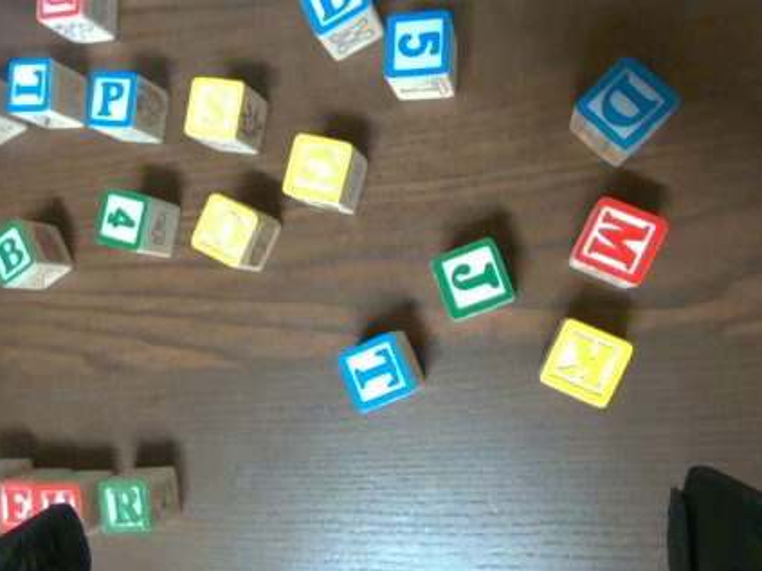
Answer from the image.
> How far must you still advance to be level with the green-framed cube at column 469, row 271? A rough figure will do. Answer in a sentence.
The along-axis distance from the fingertips to the green-framed cube at column 469, row 271 works out to 178 mm.
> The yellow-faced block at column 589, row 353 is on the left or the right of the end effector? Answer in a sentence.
Relative to my fingers, the yellow-faced block at column 589, row 353 is on my right.
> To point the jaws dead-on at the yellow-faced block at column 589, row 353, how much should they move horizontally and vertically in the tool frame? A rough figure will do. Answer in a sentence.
The alignment correction needed for the yellow-faced block at column 589, row 353 in gripper coordinates is 97 mm to the right and 45 mm down.
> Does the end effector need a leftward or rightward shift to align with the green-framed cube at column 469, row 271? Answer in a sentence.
Compared with the jaws, the green-framed cube at column 469, row 271 is off to the right.
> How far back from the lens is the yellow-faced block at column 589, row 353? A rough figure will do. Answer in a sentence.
The yellow-faced block at column 589, row 353 appears at a camera distance of 250 mm.
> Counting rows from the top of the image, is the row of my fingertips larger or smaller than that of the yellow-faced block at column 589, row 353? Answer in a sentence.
The row number is larger for the fingertips.
